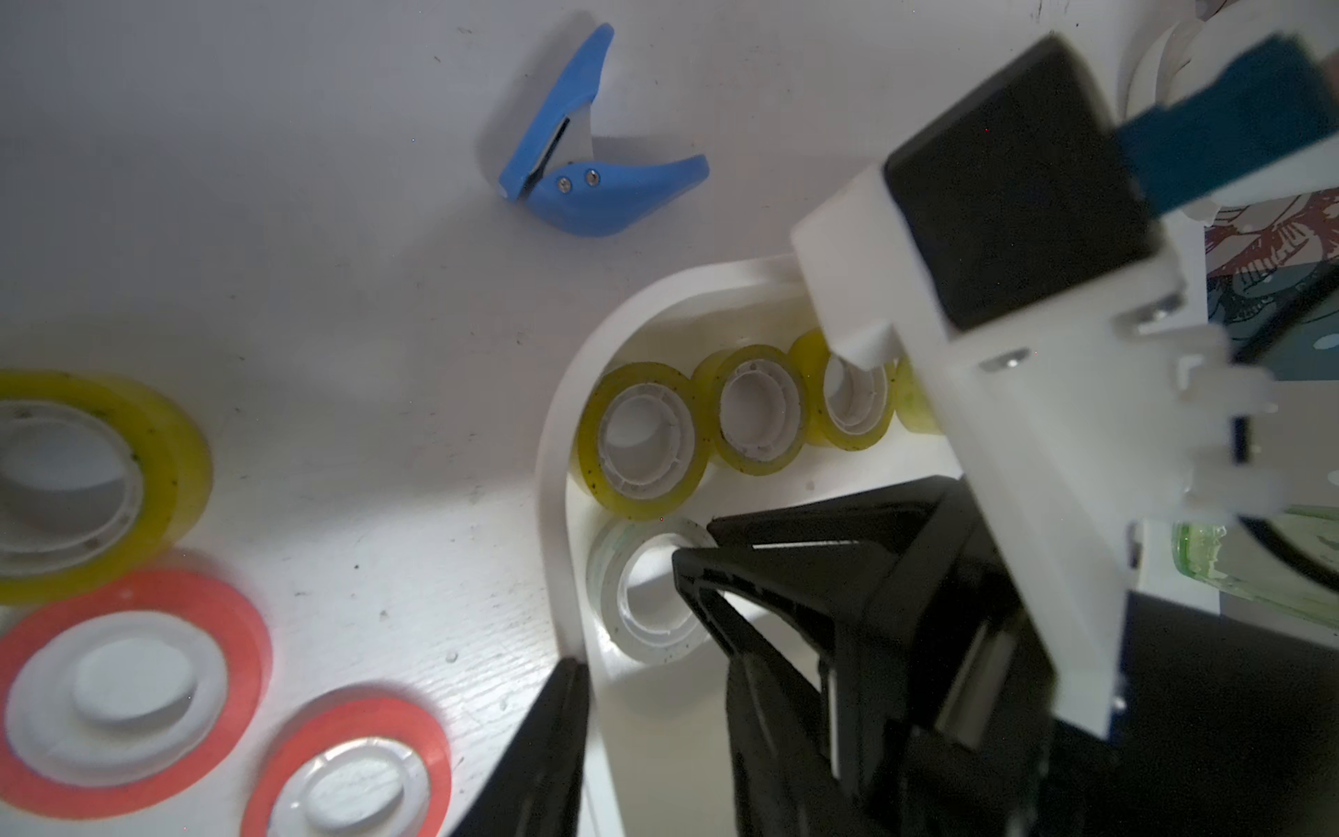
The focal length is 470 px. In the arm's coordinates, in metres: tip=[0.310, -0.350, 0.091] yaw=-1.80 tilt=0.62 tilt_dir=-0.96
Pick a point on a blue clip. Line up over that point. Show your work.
Blue clip: at (588, 196)
Where the gripper would land: (579, 573)
Gap right in the picture ≈ 0.001 m
Gap up in the picture ≈ 0.110 m
Picture right, in the arm's axes = (cos(yaw), sin(yaw)) = (cos(-1.80), sin(-1.80)) = (-0.227, -0.974)
Picture up, in the arm's axes = (-sin(yaw), cos(yaw)) = (0.974, -0.227)
Move = gap right × picture right + gap up × picture up = 0.001 × (-0.227, -0.974) + 0.110 × (0.974, -0.227) = (0.107, -0.026) m
Goal = tip + move = (0.310, -0.350) + (0.107, -0.026) = (0.417, -0.376) m
Length of the move = √(0.107² + (-0.026)²) = 0.110 m
Already lined up (within 0.02 m)? 0.110 ≥ 0.02, so no
